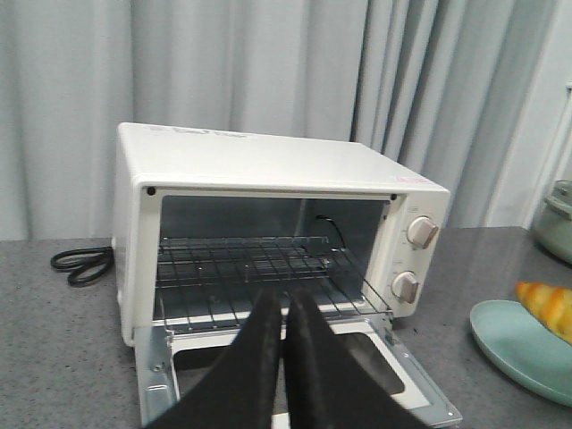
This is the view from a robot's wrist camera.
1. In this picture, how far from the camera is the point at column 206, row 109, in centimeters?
68.8 cm.
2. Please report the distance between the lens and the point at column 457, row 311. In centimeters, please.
66.0 cm.
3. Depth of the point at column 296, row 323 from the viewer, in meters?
0.092 m.
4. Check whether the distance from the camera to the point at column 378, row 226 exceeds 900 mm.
No.
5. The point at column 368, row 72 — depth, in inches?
30.0 in.
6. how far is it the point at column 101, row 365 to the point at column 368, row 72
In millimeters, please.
594 mm.
